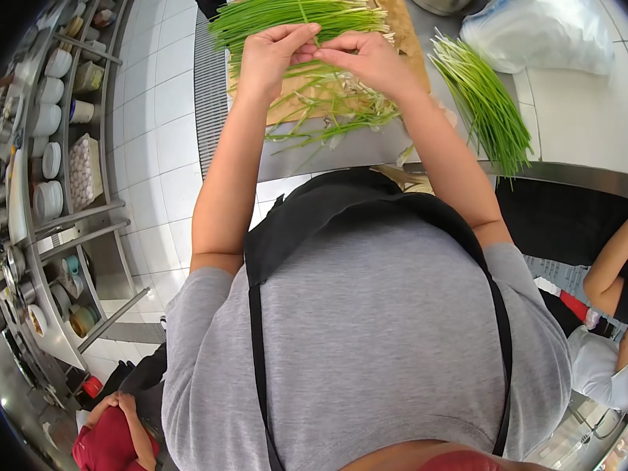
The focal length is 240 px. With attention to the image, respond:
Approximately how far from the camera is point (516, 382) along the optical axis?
0.322ft

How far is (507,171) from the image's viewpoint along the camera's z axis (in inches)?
14.57

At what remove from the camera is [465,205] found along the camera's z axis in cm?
24.7

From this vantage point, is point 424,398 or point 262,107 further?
point 262,107

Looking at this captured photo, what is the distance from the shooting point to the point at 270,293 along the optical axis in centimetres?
17.4

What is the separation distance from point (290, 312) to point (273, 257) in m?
0.052

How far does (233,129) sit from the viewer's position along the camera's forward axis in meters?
0.228

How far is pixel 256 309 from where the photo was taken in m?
0.168

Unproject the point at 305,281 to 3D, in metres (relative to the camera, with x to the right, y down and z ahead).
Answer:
(-0.007, 0.035, 0.180)

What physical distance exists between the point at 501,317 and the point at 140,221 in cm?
173.7

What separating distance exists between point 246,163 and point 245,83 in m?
0.089

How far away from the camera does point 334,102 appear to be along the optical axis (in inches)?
13.83

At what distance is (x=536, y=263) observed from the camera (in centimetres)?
100.2

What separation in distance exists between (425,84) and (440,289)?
383mm

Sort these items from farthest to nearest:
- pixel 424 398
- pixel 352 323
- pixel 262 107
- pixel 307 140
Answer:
pixel 307 140 > pixel 262 107 > pixel 352 323 > pixel 424 398

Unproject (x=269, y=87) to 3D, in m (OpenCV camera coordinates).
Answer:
(-0.049, -0.152, 0.212)

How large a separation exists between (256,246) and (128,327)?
2.313 m

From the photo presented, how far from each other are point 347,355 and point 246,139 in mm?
224

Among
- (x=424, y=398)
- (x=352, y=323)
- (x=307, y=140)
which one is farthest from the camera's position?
(x=307, y=140)

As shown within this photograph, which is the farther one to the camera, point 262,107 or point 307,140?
point 307,140

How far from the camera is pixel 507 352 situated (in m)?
0.109

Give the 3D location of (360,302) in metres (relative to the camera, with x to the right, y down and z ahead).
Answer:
(0.033, 0.048, 0.168)
